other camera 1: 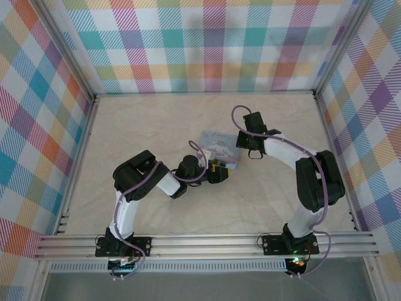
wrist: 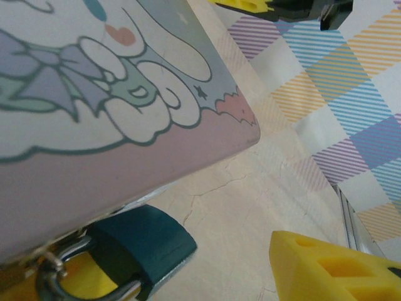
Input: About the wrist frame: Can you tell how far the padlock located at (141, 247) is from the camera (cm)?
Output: Its depth is about 6.6cm.
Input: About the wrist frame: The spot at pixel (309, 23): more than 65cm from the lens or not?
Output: no
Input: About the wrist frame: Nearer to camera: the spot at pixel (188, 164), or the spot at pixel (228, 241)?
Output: The spot at pixel (188, 164) is nearer the lens.
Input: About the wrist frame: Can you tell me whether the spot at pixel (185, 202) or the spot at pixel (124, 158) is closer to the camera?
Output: The spot at pixel (124, 158) is in front.
